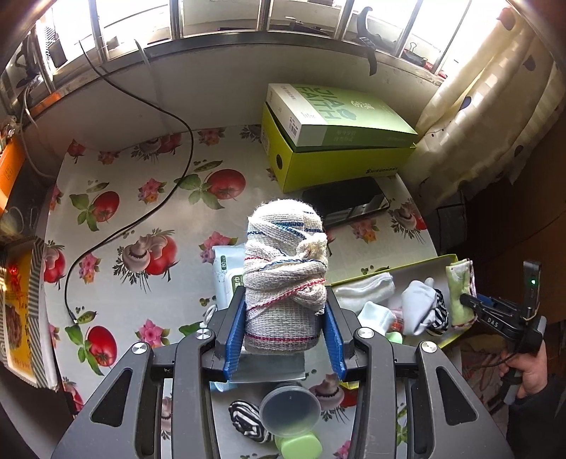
Need to know the nearer one: the surface at 405,248 or the surface at 160,295.
surface at 160,295
Can you tell if the surface at 428,163 is more than 53 centimetres away from the camera? Return a boolean.
false
Please tell me the depth of the surface at 180,148 as seen from the camera. (in cm) Number only.
38.7
